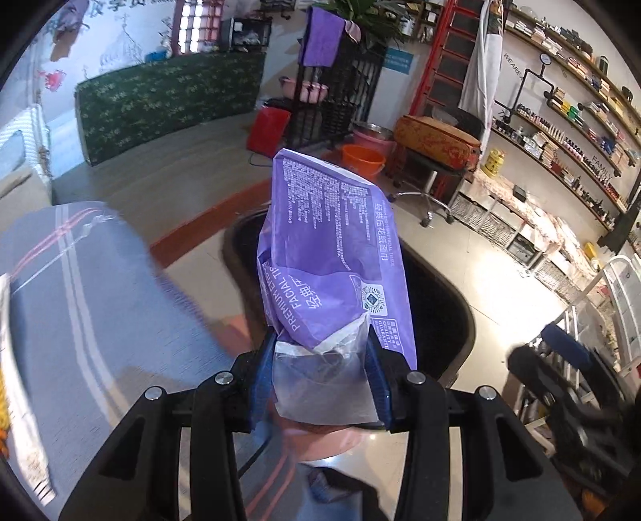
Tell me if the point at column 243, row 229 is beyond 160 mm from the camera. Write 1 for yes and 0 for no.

1

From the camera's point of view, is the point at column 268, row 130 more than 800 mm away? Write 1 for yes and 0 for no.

1

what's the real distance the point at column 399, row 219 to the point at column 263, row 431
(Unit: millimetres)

1482 mm

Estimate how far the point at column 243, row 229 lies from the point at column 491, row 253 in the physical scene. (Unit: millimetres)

1749 mm

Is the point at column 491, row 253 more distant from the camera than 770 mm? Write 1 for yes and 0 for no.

1

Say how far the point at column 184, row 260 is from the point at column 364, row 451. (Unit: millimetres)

1015 mm

